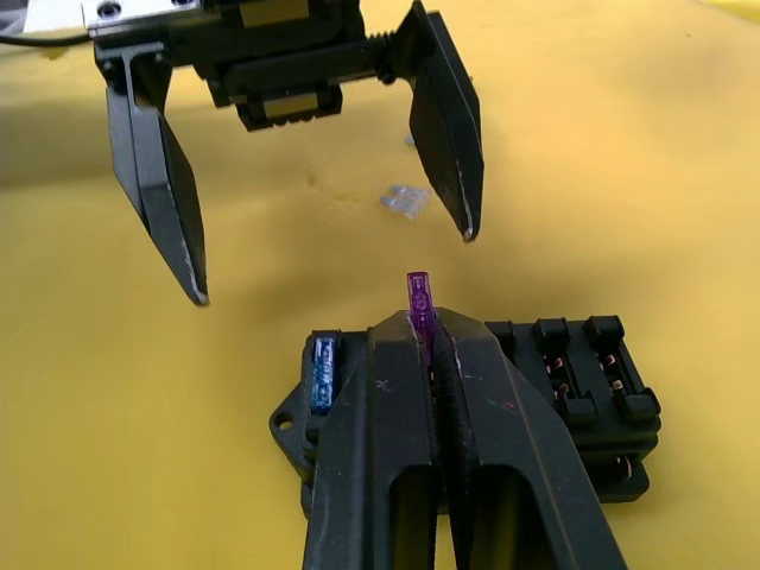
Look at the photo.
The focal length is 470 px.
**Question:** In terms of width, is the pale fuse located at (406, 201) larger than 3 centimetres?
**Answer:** no

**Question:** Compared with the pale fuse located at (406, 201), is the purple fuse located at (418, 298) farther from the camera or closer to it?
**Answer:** closer

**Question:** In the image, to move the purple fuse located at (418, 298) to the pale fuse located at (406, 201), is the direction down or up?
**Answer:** up

